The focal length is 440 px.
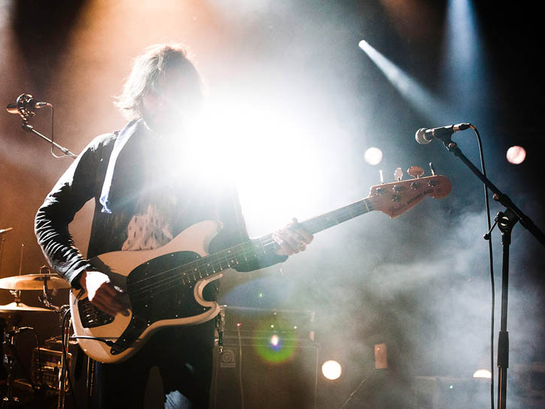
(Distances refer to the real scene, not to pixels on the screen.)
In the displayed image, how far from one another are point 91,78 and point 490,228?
178 inches

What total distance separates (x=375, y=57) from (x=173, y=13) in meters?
2.44

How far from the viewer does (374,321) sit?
194 inches

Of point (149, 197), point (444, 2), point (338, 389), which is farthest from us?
point (444, 2)

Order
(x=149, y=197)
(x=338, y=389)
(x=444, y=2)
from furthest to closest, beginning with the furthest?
(x=444, y=2) > (x=338, y=389) > (x=149, y=197)

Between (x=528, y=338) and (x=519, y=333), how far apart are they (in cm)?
11

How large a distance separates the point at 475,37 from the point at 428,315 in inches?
125

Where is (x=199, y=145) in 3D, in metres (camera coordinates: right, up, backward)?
(-0.33, 0.27, -2.02)

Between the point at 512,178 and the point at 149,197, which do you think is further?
the point at 512,178

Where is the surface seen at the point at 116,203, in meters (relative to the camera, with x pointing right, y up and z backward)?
(-0.63, 0.01, -1.79)

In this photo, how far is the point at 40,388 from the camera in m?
4.48

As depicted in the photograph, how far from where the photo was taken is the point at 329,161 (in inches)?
209

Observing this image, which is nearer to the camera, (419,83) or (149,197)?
(149,197)

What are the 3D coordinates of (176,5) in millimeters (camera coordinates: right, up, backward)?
(-1117, 2302, -5129)

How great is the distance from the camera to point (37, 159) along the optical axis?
514cm

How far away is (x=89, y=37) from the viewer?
5.10m

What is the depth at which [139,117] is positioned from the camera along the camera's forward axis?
2091 mm

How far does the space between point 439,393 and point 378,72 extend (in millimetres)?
3590

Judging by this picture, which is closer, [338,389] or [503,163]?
[338,389]

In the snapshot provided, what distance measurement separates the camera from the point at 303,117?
5307 millimetres

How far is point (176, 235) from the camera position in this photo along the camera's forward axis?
5.98 ft

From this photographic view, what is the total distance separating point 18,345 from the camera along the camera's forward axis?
508cm

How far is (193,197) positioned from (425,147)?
424cm
